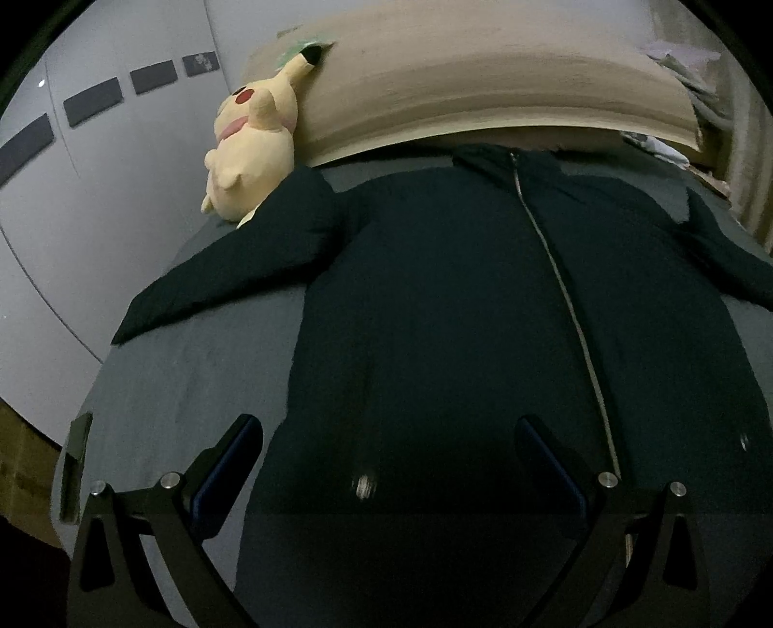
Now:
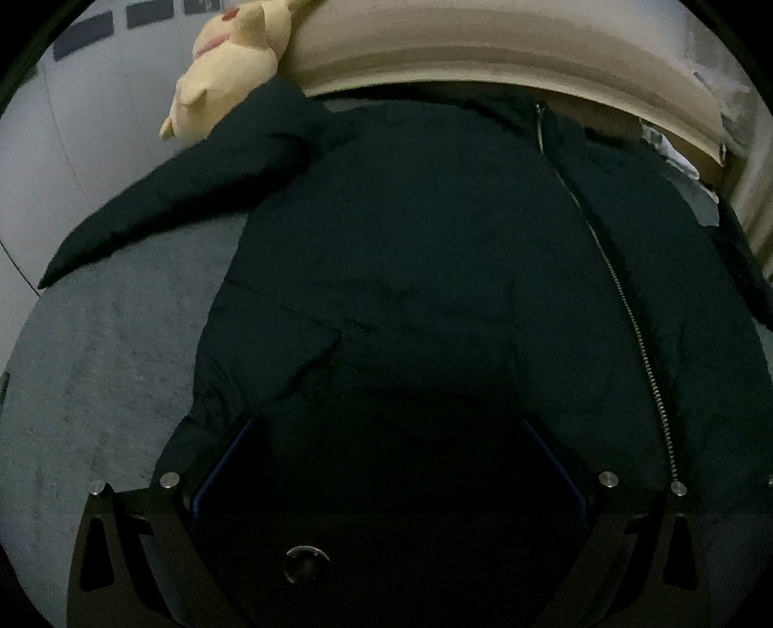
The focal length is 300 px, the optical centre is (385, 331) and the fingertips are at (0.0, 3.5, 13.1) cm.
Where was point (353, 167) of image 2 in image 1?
[375, 244]
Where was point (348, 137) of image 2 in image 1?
[368, 217]
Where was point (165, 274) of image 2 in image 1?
[248, 334]
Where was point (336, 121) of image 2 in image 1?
[355, 201]
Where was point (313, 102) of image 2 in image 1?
[331, 174]
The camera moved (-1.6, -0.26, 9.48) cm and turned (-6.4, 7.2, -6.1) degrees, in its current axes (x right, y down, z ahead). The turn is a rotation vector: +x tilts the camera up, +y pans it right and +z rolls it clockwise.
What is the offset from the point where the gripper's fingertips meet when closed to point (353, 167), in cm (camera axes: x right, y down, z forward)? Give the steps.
Same point in image 1: (375, 244)
Lens distortion: too large to triangulate
Depth by eye: about 20.4 cm
Right of the camera: about -2.4 cm
Down from the camera: about -12.6 cm
From the fingertips = (right, down, depth) - fingertips = (-2.4, -12.6, 20.4) - (0.0, 3.5, 13.1) = (-2.4, -16.1, 7.3) cm
Between the fingers? no
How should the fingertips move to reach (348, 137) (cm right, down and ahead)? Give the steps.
Same point in image 1: (368, 217)
Lens distortion: too large to triangulate
Depth by eye: about 22.1 cm
Right of the camera: about -3.2 cm
Down from the camera: about -17.0 cm
From the fingertips = (right, down, depth) - fingertips = (-3.2, -17.0, 22.1) - (0.0, 3.5, 13.1) = (-3.2, -20.5, 9.0) cm
Between the fingers? no
